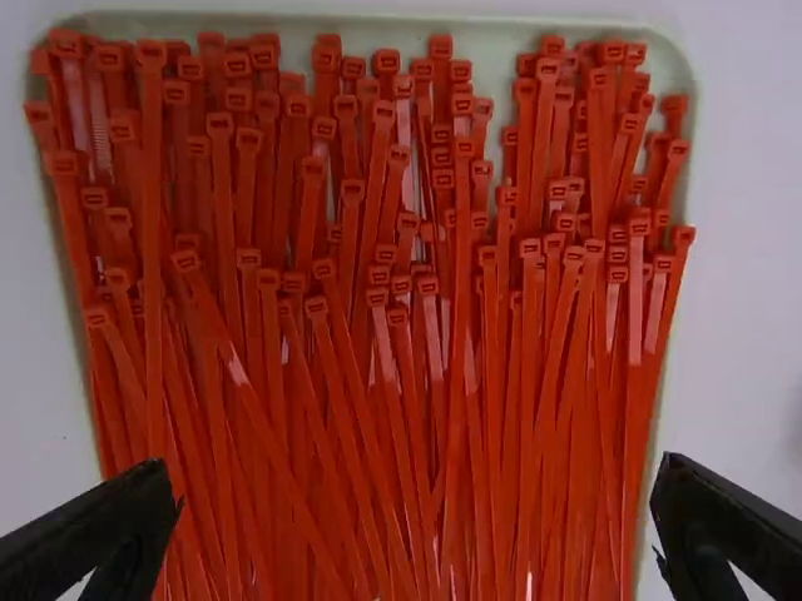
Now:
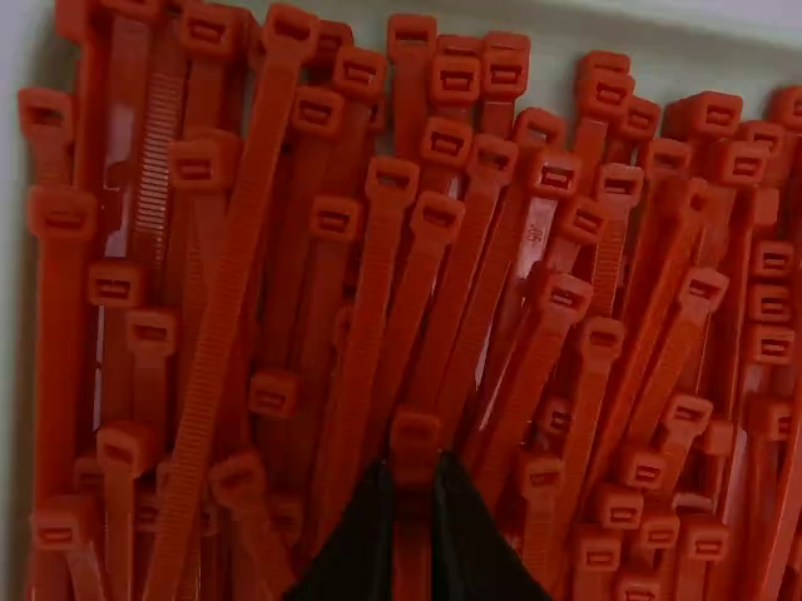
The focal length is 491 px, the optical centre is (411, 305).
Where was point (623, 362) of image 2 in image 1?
[365, 200]
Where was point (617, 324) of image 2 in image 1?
[357, 181]
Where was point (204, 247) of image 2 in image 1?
[135, 171]
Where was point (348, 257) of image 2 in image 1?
[209, 165]
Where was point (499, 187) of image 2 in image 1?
[273, 118]
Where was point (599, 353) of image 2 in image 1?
[351, 197]
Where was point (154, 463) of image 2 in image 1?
[135, 281]
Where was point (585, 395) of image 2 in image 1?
[347, 219]
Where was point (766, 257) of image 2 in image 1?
[436, 133]
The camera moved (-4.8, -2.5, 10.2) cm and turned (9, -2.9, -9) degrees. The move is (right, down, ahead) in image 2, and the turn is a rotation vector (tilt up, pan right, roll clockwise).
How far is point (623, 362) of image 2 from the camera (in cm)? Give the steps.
Match in image 1: (365, 200)
Lens distortion: small
With the camera's turn undone = (365, 200) rotated by (-9, 2.9, 9) degrees = (401, 275)
Parallax in x = 401 − 623 = -222 px
Pixels from centre = 401 − 411 = -10 px
Depth = (focal length × move right − pixels from centre × move ahead) / parallax = (491 × (-4.8) − (-10) × 10.2) / (-222) = (-2356.8 − (-102)) / (-222) = -2254.8 / (-222) = 10.2 cm
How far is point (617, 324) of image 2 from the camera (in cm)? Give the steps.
Match in image 1: (357, 181)
Lens distortion: small
With the camera's turn undone = (357, 181) rotated by (-9, 2.9, 9) degrees = (397, 256)
Parallax in x = 397 − 617 = -220 px
Pixels from centre = 397 − 411 = -14 px
Depth = (focal length × move right − pixels from centre × move ahead) / parallax = (491 × (-4.8) − (-14) × 10.2) / (-220) = (-2356.8 − (-142.8)) / (-220) = -2214 / (-220) = 10.1 cm
